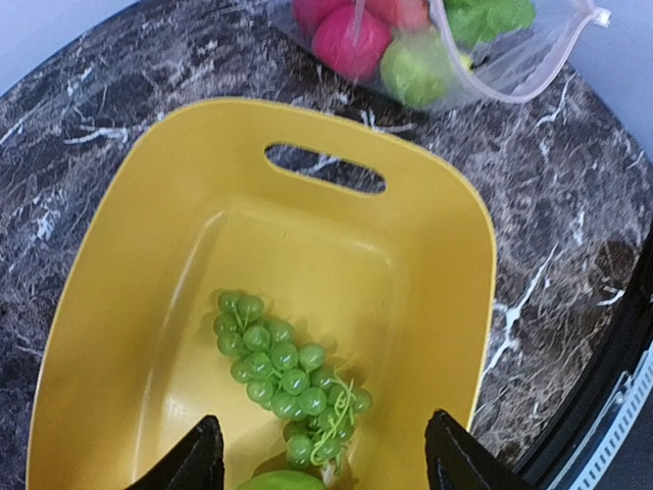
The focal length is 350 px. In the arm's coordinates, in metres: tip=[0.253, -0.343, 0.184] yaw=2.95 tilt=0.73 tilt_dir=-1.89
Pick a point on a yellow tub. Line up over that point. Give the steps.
Yellow tub: pixel (382, 278)
Where the gripper would land: (303, 388)
Gap right in the picture: about 0.066 m
Gap up in the picture: about 0.081 m
Picture right, in the arm's axes = (cos(yaw), sin(yaw)) = (cos(2.95), sin(2.95)) = (-0.982, 0.190)
Picture up, in the arm's axes = (-sin(yaw), cos(yaw)) = (-0.190, -0.982)
Move = gap right * picture right + gap up * picture up = 0.066 * (-0.982, 0.190) + 0.081 * (-0.190, -0.982) = (-0.080, -0.067) m
Goal = tip + move = (0.253, -0.343) + (-0.080, -0.067) = (0.173, -0.410) m
Distance to move = sqrt((-0.080)^2 + (-0.067)^2) = 0.104 m
Lined up already (within 0.02 m)? 0.104 >= 0.02, so no
